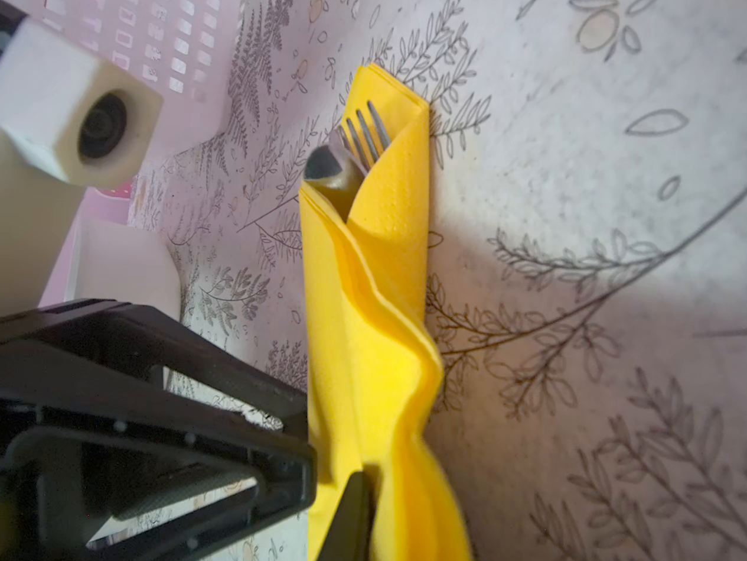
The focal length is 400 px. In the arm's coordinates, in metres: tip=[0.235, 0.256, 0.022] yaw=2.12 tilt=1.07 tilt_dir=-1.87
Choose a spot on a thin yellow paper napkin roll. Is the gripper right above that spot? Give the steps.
Thin yellow paper napkin roll: pixel (425, 531)
Going straight down, the gripper lands at: (418, 487)
Offset right in the picture ≈ 0.022 m
Offset up in the picture ≈ 0.000 m
Picture right, in the arm's axes = (cos(yaw), sin(yaw)) = (cos(2.12), sin(2.12)) = (-0.522, 0.853)
Picture up, in the arm's axes = (-sin(yaw), cos(yaw)) = (-0.853, -0.522)
Move = offset right × picture right + offset up × picture up = 0.022 × (-0.522, 0.853) + 0.000 × (-0.853, -0.522) = (-0.011, 0.019) m
New position = tip + move = (0.235, 0.256) + (-0.011, 0.019) = (0.224, 0.275) m
Distance to move = √((-0.011)² + 0.019²) = 0.022 m
Lined up (within 0.02 m)? 0.022 ≥ 0.02, so no
